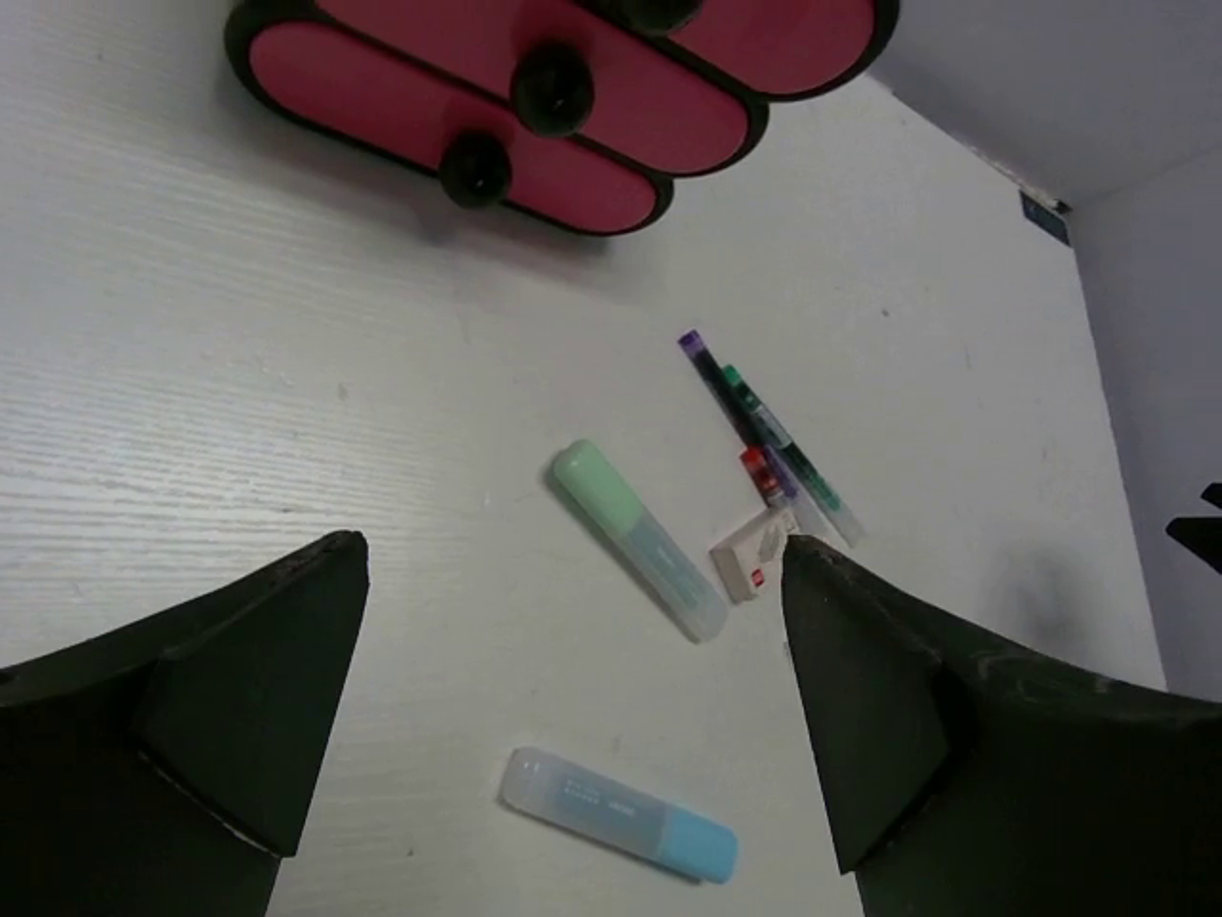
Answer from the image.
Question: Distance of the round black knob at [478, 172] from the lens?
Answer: Around 30.4 cm.

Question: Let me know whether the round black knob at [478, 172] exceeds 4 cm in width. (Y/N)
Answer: N

